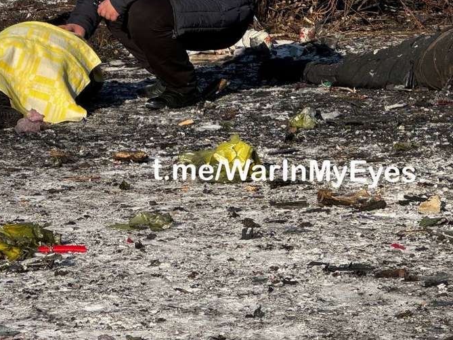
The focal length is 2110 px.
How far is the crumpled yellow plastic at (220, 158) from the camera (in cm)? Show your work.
Edge pixels: (186, 175), (255, 150)
Physical span ≈ 34.3 cm
Span in pixels = √((255 − 186)² + (175 − 150)²) = 73 px
Depth = focal length × physical span / span in pixels = 2110 × 34.3 / 73 = 991.4 cm
